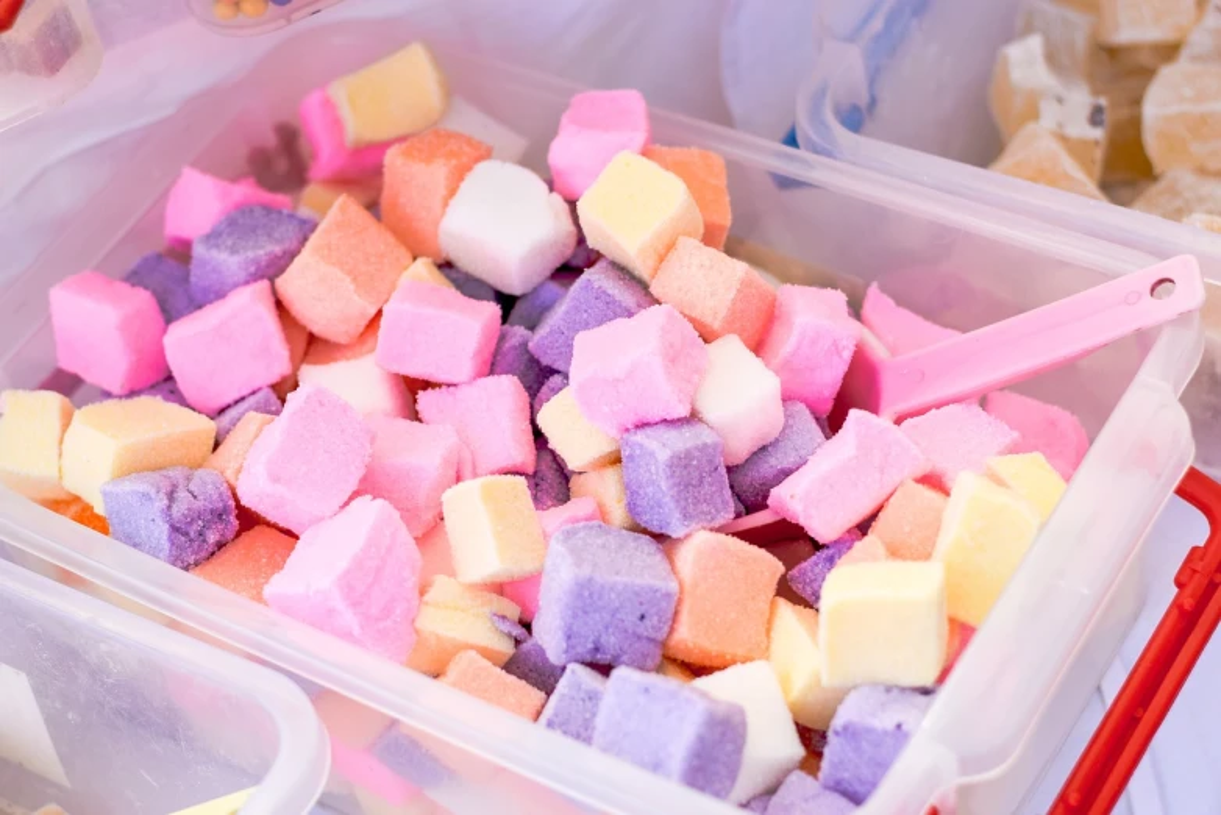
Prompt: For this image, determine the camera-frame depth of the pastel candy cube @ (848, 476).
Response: 37.7 centimetres.

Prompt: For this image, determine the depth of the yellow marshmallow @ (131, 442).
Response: 39.0 centimetres.

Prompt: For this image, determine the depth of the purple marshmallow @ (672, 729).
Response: 33.3 centimetres.

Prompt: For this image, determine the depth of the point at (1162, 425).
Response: 36.3 centimetres.

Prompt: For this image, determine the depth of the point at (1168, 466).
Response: 36.0 centimetres.

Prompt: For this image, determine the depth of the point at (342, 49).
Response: 47.7 centimetres.

